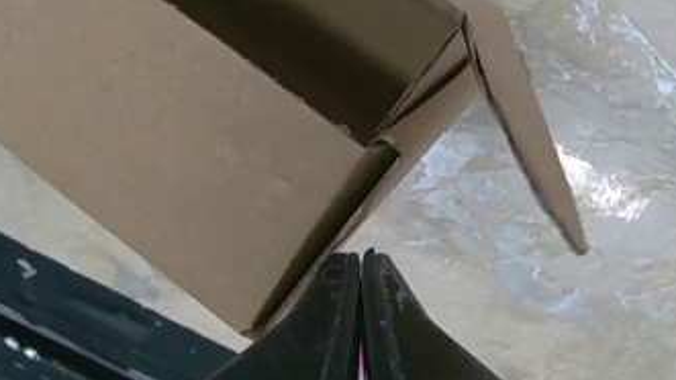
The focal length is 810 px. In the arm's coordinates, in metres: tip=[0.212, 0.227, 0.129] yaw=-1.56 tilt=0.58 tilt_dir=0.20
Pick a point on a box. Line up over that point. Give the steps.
Box: pixel (123, 19)
Spot straight below the gripper: (404, 114)
Offset right in the image: about -0.043 m
Offset up in the image: about 0.044 m
Image right, in the arm's axes = (cos(yaw), sin(yaw)) = (cos(-1.56), sin(-1.56)) = (0.011, -1.000)
Image up, in the arm's axes = (-sin(yaw), cos(yaw)) = (1.000, 0.011)
Move = offset right * image right + offset up * image up = -0.043 * (0.011, -1.000) + 0.044 * (1.000, 0.011) = (0.044, 0.043) m
New position = tip + move = (0.212, 0.227) + (0.044, 0.043) = (0.256, 0.270) m
Length of the move = sqrt(0.044^2 + 0.043^2) = 0.062 m
Lined up to begin with (within 0.02 m)? 0.062 >= 0.02, so no
